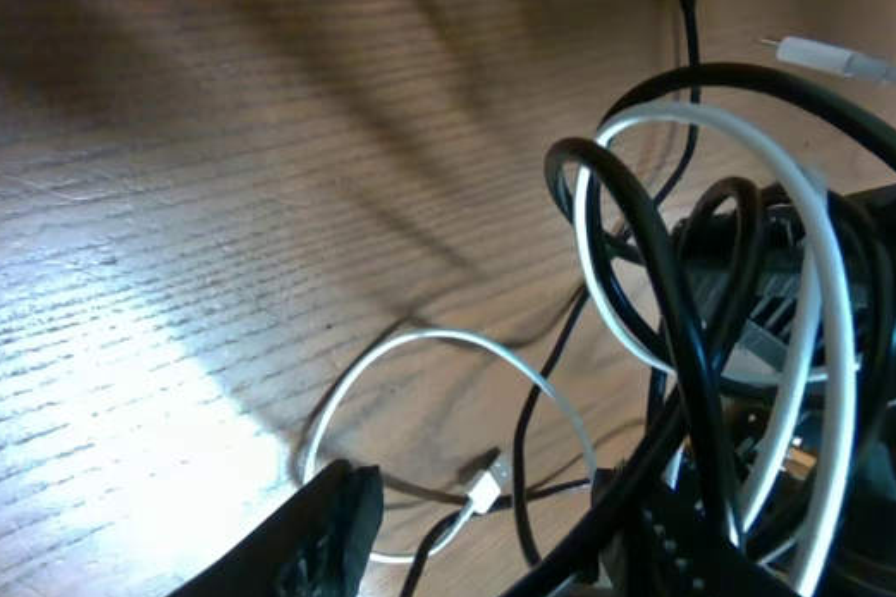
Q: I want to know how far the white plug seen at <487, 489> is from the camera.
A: The camera is 266 mm from the white plug seen at <487, 489>.
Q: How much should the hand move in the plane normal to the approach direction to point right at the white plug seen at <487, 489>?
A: The in-plane displacement from the gripper axis to the white plug seen at <487, 489> amounts to 1 mm left and 128 mm down.
